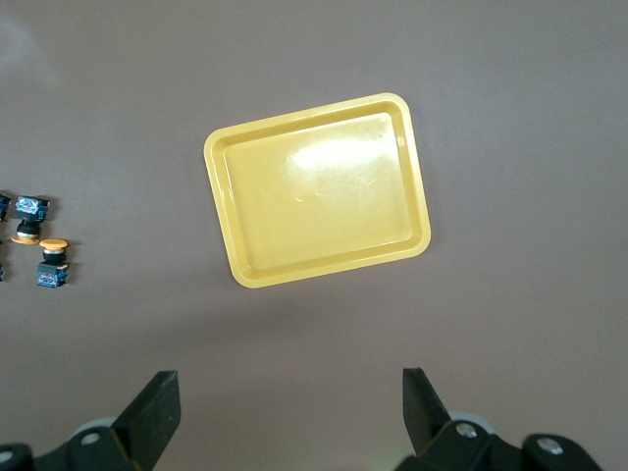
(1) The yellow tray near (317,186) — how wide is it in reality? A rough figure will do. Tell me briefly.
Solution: The yellow tray near (317,186): about 33 centimetres.
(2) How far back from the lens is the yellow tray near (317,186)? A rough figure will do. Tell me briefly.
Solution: Looks like 64 centimetres.
